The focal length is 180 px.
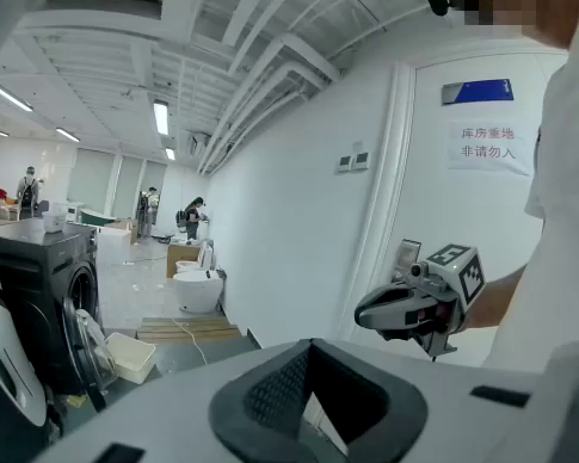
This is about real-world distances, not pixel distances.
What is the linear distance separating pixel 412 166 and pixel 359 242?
1.268ft

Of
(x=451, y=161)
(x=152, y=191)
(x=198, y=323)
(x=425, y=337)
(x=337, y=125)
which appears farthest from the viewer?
(x=152, y=191)

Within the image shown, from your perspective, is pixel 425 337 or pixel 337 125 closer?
pixel 425 337

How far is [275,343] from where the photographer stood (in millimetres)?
1167

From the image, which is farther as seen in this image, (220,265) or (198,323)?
(220,265)

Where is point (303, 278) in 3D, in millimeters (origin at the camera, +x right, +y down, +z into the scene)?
(82, 277, 1028)

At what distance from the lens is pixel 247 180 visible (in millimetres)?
2253

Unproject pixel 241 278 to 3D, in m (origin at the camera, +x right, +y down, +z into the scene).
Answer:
(-0.517, 0.499, 1.871)

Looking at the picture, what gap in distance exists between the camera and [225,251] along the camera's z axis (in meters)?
2.604

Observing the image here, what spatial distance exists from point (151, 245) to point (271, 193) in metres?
4.723

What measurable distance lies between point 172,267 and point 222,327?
6.174 feet

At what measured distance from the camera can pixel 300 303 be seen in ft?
3.328

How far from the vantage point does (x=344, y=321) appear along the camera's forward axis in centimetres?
70.4

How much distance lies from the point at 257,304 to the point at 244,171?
181.3cm

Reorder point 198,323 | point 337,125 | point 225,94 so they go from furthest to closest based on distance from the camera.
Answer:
point 225,94 > point 198,323 > point 337,125

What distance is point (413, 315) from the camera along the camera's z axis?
0.558 feet

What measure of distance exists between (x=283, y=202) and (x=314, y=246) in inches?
20.61

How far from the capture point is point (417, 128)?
59.6cm

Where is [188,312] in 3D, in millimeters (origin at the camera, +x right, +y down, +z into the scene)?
(-1365, 1032, 2106)

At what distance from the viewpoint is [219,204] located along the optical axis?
3566 millimetres

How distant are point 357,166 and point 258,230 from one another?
1.103 metres

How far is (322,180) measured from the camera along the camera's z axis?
1.041m

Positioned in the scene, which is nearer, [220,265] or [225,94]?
[225,94]
